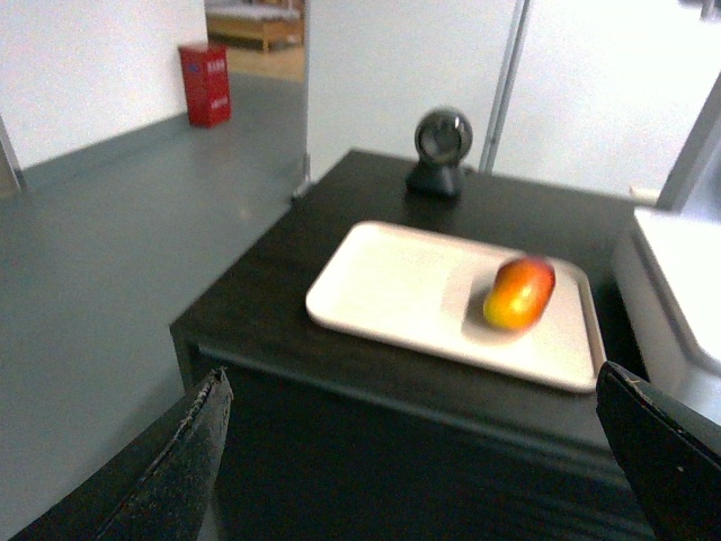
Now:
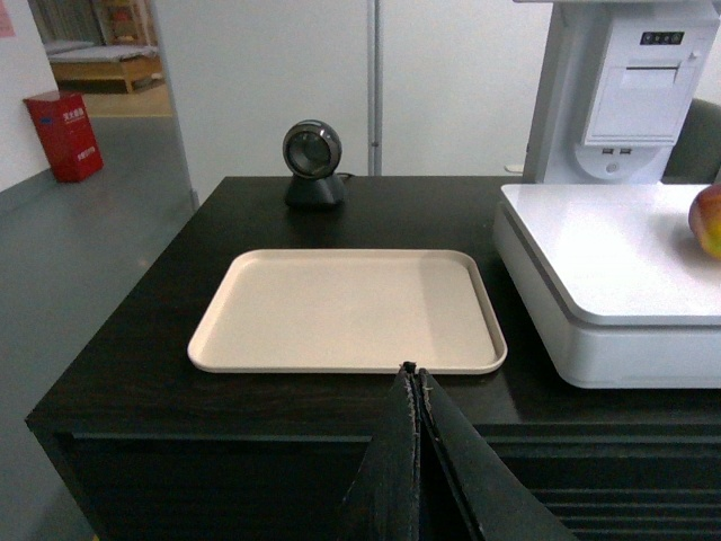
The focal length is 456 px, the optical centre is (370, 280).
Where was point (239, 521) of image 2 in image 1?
[316, 462]
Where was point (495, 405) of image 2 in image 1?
[583, 424]
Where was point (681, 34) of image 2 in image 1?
out of view
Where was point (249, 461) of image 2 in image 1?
[341, 411]
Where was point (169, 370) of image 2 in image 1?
[286, 313]
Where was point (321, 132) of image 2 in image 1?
[456, 121]
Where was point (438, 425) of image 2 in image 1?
on the gripper
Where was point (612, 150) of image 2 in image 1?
out of view
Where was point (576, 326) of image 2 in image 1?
[694, 370]
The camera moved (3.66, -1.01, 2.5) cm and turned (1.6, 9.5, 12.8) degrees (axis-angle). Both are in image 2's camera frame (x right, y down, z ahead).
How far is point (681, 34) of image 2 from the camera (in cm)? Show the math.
Same point in image 1: out of view, so can't triangulate
Depth by eye ≈ 52.4 cm
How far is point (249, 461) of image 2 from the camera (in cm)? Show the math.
Same point in image 1: (341, 411)
Lens distortion: small
With the camera's turn undone = (341, 411) rotated by (-1.6, -9.5, -12.8) degrees = (296, 439)
Disparity in x = 296 - 249 = 47 px
Pixels from centre = 296 - 370 = -74 px
Depth = (focal length · move right - pixels from centre · move ahead) / disparity = (456 · 3.66 - (-74) · 2.5) / 47 = (1668.96 - (-185)) / 47 = 1853.96 / 47 = 39.4 cm
